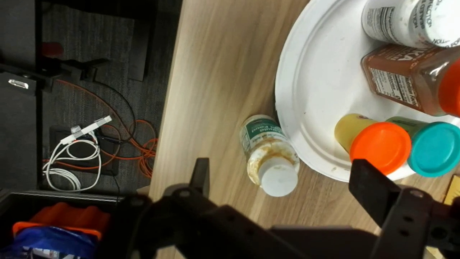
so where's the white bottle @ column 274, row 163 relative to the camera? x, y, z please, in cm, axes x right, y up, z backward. (3.0, -2.3, -18.7)
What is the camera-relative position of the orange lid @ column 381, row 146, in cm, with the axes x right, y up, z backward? (12.9, -1.3, -22.7)
